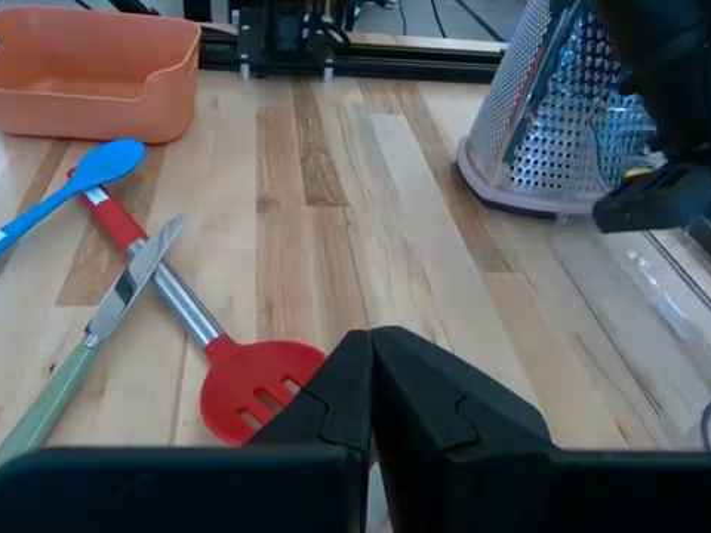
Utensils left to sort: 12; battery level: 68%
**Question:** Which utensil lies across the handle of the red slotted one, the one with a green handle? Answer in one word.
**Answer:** Knife

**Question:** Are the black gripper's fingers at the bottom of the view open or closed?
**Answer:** The gripper's fingers are closed.

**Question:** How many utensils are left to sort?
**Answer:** There are 12 utensils left to sort.

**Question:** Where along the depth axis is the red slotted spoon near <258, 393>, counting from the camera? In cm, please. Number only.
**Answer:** 26.8

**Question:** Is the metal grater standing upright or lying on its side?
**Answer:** Standing upright

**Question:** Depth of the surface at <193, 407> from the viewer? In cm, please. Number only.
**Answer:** 27.0

